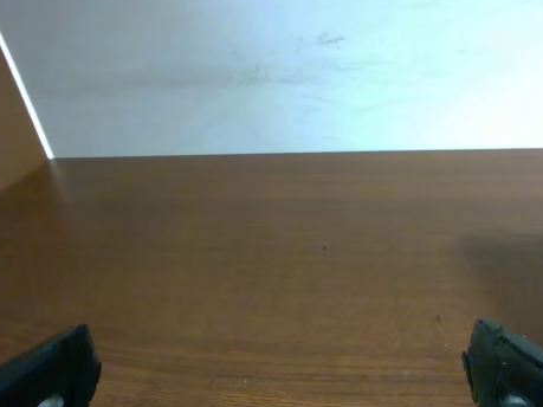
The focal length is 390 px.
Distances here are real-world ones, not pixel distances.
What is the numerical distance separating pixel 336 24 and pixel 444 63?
0.16 metres

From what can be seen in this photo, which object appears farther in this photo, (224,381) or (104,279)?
(104,279)

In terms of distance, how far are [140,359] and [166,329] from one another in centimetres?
3.2

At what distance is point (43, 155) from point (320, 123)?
0.50 metres

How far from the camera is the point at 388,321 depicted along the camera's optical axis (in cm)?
31.5

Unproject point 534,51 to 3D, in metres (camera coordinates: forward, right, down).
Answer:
(0.490, 0.346, -0.200)

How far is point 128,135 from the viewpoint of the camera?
26.28 inches

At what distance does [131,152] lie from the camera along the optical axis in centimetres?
68.4

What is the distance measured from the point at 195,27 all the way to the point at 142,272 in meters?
0.36

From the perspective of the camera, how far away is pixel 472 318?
307 millimetres

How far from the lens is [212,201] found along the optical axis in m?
0.52

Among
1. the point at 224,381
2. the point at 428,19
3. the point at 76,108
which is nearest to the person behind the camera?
the point at 224,381

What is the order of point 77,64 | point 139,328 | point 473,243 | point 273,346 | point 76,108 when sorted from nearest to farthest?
1. point 273,346
2. point 139,328
3. point 473,243
4. point 77,64
5. point 76,108

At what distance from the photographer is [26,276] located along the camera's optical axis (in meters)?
0.42

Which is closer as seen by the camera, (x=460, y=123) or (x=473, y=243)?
(x=473, y=243)

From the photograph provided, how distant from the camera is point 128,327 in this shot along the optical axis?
341mm

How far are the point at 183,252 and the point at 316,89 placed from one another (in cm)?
31.1

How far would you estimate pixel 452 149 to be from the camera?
0.58 m

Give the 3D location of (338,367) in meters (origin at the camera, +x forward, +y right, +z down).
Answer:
(0.283, 0.050, 0.122)

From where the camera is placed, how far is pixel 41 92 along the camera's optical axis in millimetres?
653

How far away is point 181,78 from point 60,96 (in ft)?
0.72

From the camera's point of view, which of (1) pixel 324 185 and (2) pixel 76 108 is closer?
(1) pixel 324 185

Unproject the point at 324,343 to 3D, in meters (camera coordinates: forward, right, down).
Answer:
(0.302, 0.042, 0.111)
